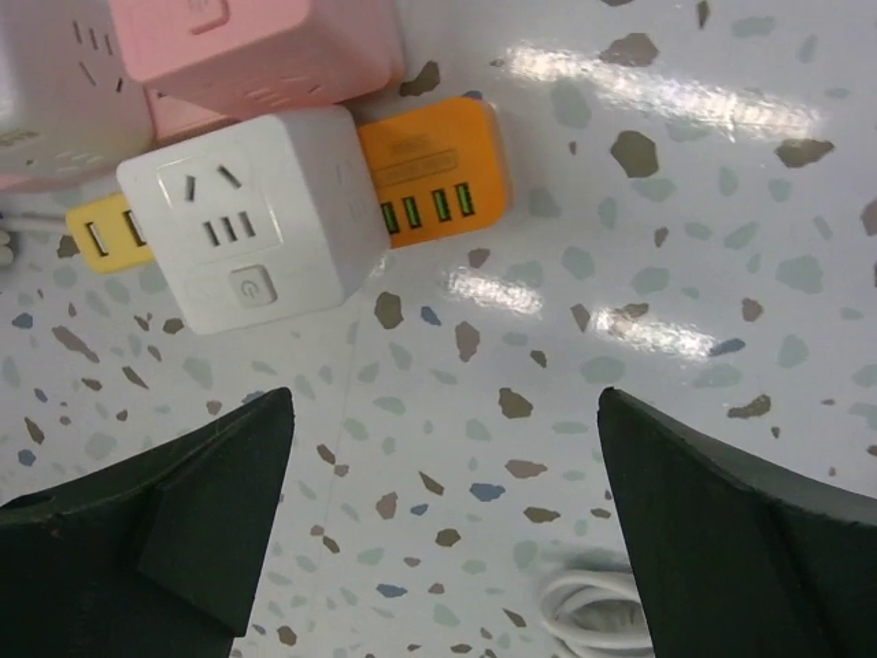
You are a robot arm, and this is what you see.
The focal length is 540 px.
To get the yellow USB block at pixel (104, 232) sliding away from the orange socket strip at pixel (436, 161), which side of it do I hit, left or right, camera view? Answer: Right.
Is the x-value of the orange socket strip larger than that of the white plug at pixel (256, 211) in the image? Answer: Yes.
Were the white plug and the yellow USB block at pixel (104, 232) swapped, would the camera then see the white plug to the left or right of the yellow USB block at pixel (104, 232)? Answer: Left.
